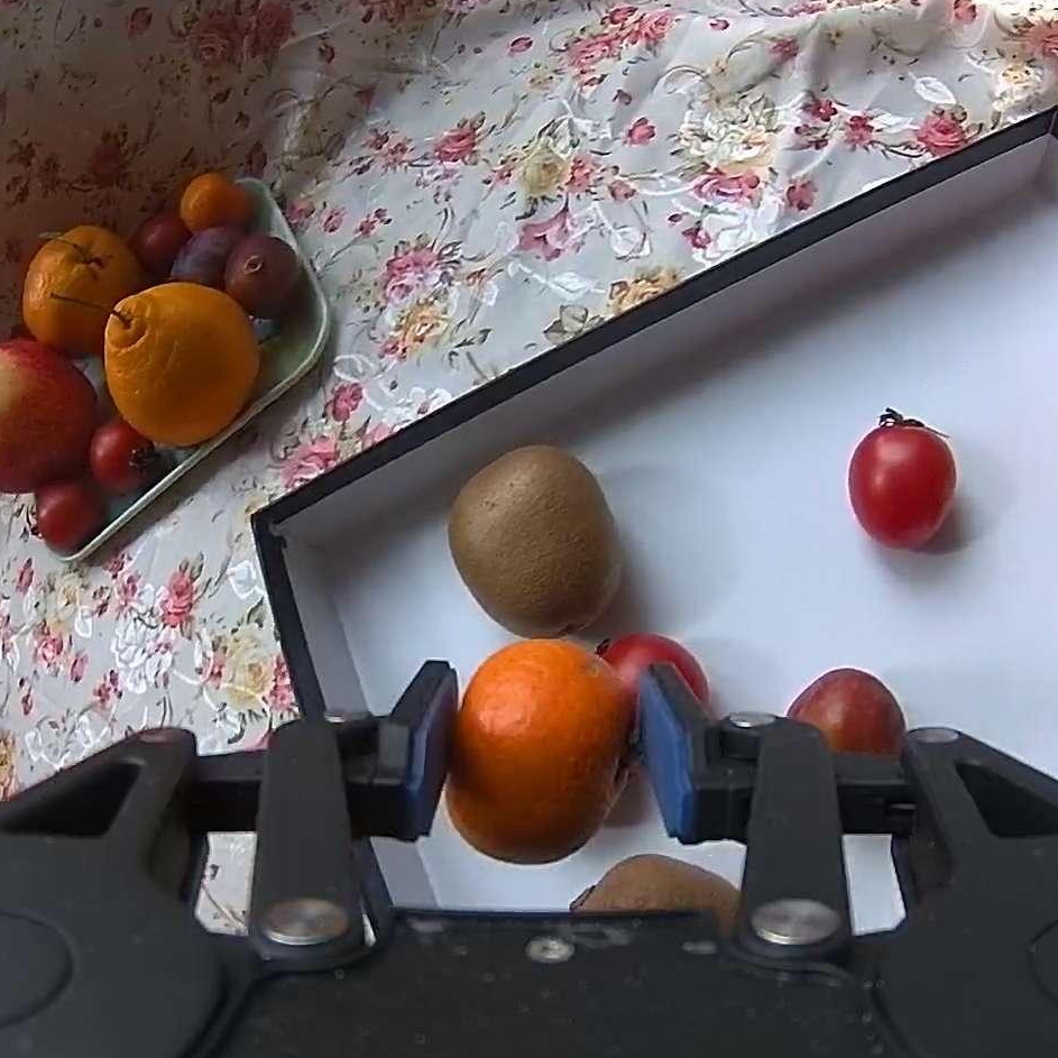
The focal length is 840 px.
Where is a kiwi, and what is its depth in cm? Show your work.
Pixel: (533, 540)
Endpoints: (494, 460), (580, 631)
Apparent size = √((580 - 494)² + (631 - 460)²) = 191 px
Physical size ≈ 5.8 cm
Distance = focal length × physical size / apparent size = 840 × 5.8 / 191 = 25.5 cm
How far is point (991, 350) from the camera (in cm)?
25.9
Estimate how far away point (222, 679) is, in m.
0.310
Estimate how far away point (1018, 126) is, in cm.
24.1
